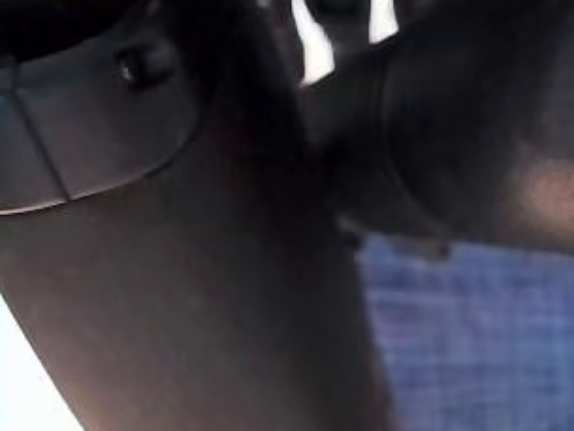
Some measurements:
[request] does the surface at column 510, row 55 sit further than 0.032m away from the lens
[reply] yes
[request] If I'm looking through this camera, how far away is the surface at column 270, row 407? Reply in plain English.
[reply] The camera is 0.077m from the surface at column 270, row 407.
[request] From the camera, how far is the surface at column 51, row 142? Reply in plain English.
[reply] Around 0.060m.
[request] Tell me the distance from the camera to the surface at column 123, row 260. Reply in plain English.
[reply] 0.067m, roughly.
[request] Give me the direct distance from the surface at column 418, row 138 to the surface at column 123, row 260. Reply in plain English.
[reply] Close to 0.039m.
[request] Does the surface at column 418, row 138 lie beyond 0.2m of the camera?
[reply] no
